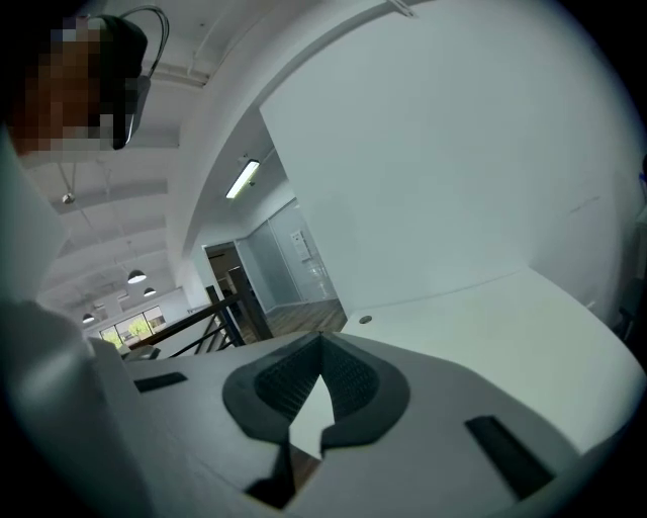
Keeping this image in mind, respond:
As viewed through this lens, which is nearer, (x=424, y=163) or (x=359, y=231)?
(x=424, y=163)

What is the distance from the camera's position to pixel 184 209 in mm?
1911

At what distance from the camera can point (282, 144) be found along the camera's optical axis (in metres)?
0.756

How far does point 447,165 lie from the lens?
41.0 centimetres

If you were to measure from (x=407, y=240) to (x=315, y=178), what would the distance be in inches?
20.30

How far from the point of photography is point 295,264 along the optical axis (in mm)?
3955

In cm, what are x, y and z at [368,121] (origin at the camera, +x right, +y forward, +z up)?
(20.9, 50.6, 57.1)

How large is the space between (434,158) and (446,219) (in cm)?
23.3

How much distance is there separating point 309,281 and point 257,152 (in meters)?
3.171

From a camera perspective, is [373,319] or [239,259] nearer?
[373,319]

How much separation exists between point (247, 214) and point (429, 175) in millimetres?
4705

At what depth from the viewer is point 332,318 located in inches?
108.01

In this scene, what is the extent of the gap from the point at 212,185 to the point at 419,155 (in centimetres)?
189.7

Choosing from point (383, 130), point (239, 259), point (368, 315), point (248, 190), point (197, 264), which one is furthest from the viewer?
point (239, 259)

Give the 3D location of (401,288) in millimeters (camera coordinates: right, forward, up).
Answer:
(368, 623, -146)

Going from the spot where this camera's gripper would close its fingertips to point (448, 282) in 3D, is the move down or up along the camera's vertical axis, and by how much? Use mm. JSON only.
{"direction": "down", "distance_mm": 55}

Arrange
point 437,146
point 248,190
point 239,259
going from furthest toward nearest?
point 239,259 > point 248,190 > point 437,146

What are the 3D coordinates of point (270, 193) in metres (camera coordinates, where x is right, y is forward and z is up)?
(-1.244, 3.608, 1.587)

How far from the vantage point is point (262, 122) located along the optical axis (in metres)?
0.953

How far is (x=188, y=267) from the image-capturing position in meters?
3.664

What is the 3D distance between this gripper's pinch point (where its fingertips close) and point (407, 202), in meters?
0.609

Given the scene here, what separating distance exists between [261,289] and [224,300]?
3451 millimetres

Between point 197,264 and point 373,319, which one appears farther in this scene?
point 197,264

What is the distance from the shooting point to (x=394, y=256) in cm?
60.9

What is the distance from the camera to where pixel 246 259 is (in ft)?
15.123

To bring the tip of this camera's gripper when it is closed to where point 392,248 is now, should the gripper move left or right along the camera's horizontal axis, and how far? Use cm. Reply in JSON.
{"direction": "right", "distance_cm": 31.6}

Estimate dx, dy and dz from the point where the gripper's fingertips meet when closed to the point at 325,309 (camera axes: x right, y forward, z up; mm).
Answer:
(132, 3203, -1137)
